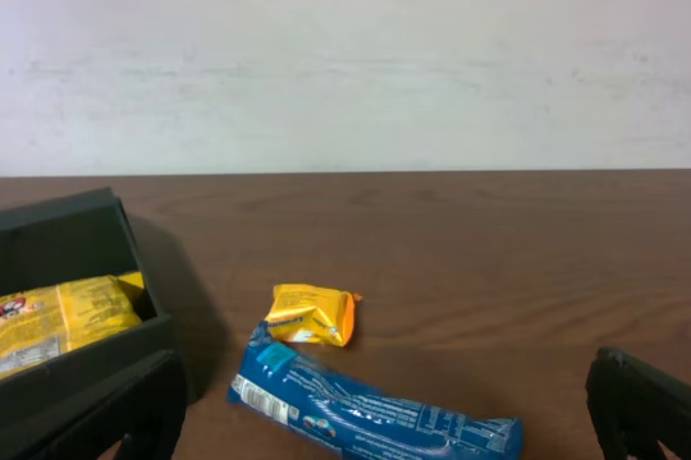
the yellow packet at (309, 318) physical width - 4.1 centimeters.
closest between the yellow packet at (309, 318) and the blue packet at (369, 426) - The blue packet.
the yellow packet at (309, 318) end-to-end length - 6.2 centimeters.
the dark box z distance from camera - 32.8 centimeters.
